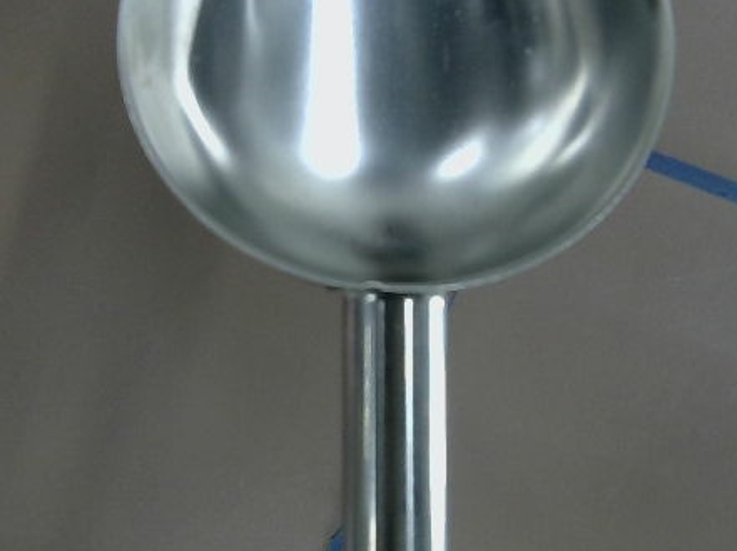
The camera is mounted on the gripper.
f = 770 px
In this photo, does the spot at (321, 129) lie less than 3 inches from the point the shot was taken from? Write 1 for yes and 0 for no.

0

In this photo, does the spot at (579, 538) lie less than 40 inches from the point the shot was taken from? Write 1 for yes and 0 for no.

1

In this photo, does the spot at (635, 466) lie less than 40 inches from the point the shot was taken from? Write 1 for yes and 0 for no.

1

